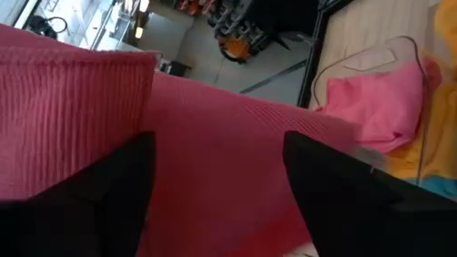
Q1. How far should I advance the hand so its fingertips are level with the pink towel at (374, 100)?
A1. 23.1 cm

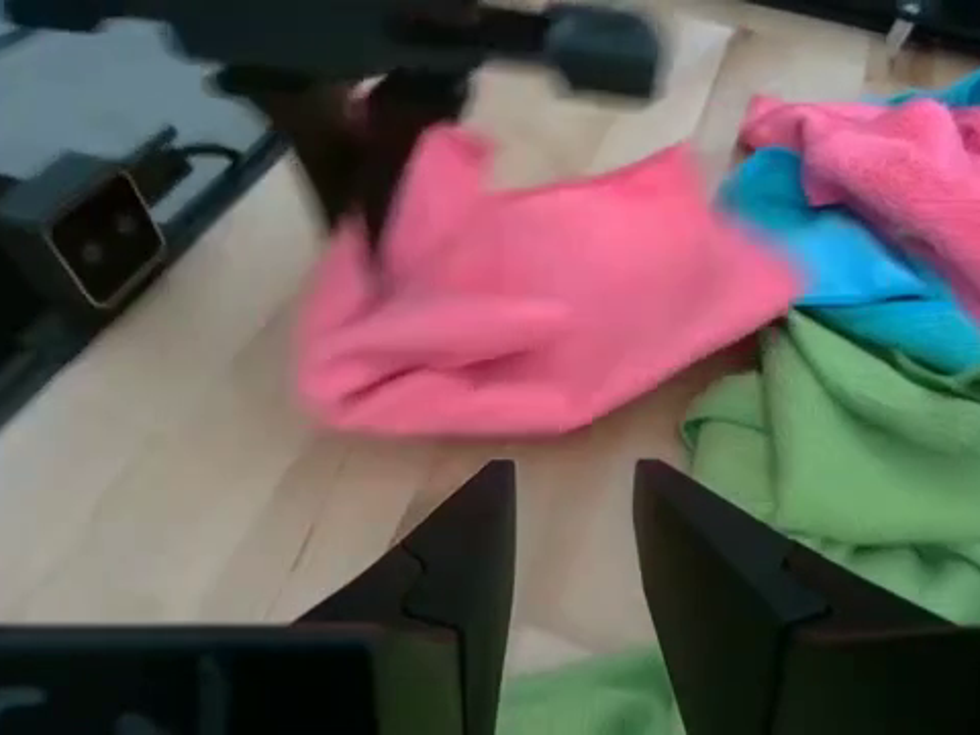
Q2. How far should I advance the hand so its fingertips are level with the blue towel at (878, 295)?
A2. 16.4 cm

